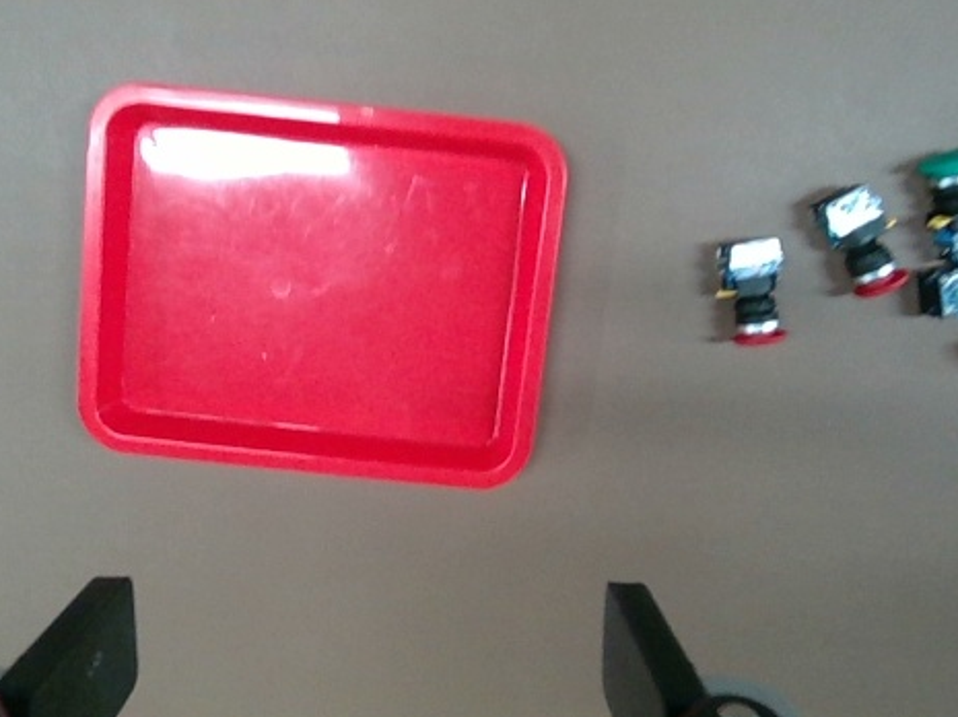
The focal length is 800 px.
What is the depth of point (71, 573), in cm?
63.3
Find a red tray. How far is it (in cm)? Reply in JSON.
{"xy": [320, 277], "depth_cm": 59.5}
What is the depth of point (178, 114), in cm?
56.3
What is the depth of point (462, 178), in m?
0.58
